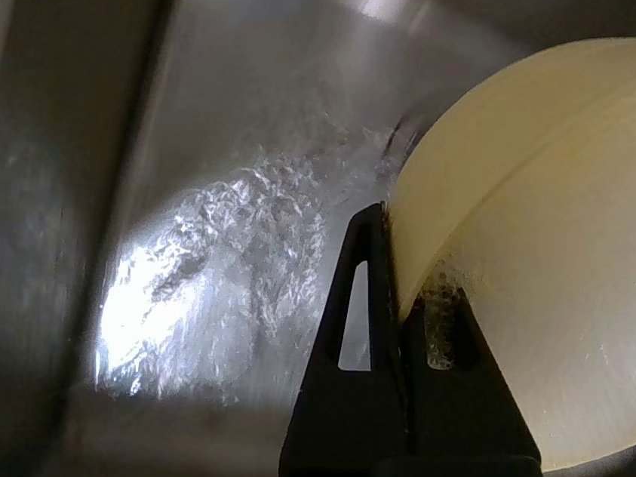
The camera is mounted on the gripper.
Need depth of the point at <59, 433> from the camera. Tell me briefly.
The depth of the point at <59, 433> is 33.3cm.
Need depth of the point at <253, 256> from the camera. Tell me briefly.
The depth of the point at <253, 256> is 37.0cm.
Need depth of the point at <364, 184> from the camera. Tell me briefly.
The depth of the point at <364, 184> is 38.8cm.
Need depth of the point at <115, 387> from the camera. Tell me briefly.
The depth of the point at <115, 387> is 34.9cm.
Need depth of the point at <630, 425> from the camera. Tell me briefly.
The depth of the point at <630, 425> is 13.9cm.
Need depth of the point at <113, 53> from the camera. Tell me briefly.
The depth of the point at <113, 53> is 27.5cm.
